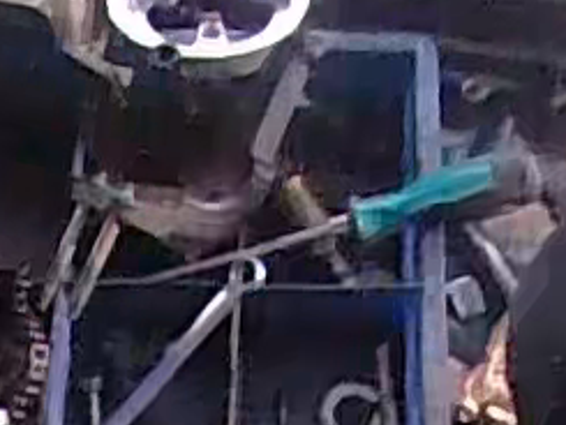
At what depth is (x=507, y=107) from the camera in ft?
2.878

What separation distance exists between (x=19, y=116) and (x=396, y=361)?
26.8 cm

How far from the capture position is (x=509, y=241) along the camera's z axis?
84.8cm

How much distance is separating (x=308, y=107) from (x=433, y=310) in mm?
161

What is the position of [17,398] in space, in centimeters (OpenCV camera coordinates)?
(-14.9, 10.4, 73.4)

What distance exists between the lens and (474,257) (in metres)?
0.818

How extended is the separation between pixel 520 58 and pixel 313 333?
0.231 m

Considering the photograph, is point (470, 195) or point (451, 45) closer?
point (470, 195)

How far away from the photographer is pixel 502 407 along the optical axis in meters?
0.786

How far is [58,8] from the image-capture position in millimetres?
737

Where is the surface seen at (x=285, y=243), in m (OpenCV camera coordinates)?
(0.001, 0.018, 0.763)

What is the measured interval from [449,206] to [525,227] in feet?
0.437

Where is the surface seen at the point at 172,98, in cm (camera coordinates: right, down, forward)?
(-6.6, -6.8, 77.5)

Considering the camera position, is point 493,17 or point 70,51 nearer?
point 70,51

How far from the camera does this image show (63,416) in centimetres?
75.0

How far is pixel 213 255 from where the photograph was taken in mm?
750

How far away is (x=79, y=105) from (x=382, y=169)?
220mm

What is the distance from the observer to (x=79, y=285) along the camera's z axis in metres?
0.734

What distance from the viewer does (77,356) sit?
29.37 inches

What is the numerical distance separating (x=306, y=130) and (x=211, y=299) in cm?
13.8
